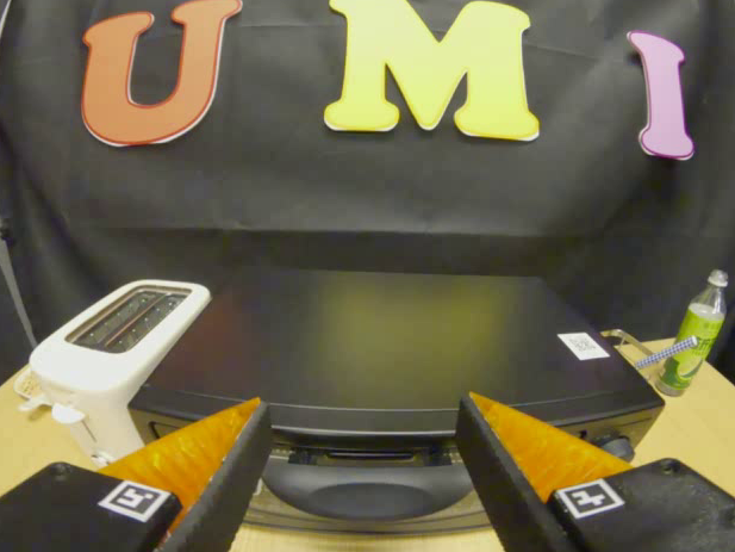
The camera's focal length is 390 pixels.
### which one closer to camera, the toaster located at x=112, y=354 or the door handle located at x=366, y=488?
The door handle

### Along the viewing direction, how far away is the oven located at x=392, y=354? [m]
About 0.235m

### From the camera's point of view, is the spot at x=309, y=140 more than 1m away? True or false?
False

### Need depth of the spot at x=661, y=355 from the camera. [m]
About 0.345m

### how far away is the spot at x=276, y=329 from the camera in this shot
[m]
About 0.261m

